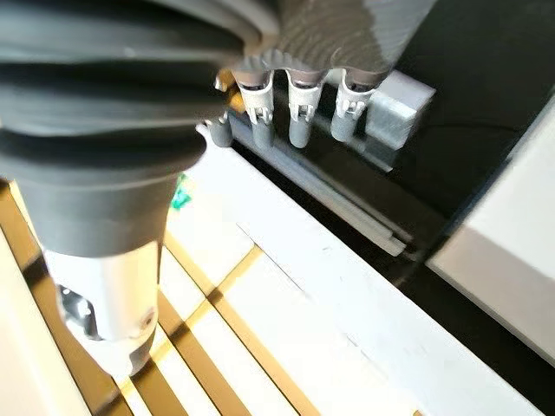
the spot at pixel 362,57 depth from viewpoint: 8cm
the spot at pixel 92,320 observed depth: 8cm
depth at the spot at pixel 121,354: 9cm
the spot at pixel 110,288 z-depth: 7cm
